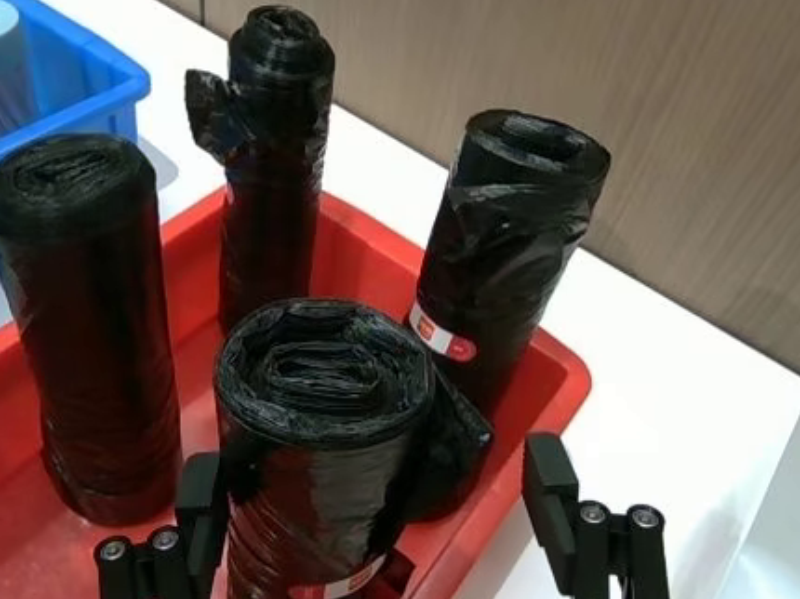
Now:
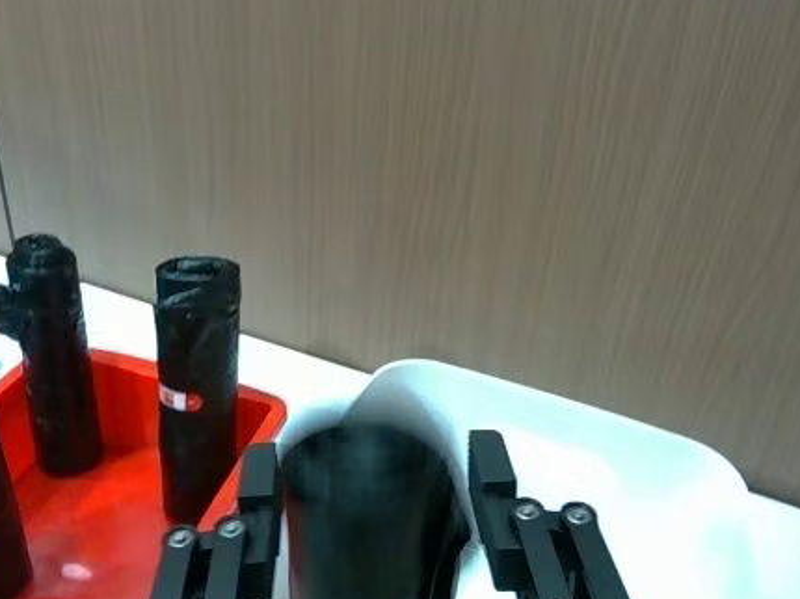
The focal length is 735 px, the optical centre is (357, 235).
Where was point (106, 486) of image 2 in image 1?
hidden
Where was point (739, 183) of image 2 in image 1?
out of view
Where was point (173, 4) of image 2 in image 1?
out of view
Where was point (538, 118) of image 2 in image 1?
out of view
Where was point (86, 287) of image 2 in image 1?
hidden
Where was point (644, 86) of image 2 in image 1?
out of view
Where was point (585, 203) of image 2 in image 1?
out of view
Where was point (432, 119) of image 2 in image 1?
out of view
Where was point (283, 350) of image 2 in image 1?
hidden
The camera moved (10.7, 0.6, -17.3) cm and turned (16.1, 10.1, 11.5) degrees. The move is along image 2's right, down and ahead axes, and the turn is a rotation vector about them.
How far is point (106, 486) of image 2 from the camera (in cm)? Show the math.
Same point in image 1: hidden, so can't triangulate
Depth by eye ≈ 47.1 cm
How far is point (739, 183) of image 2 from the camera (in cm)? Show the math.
Same point in image 1: out of view, so can't triangulate
Depth by eye ≈ 42.7 cm
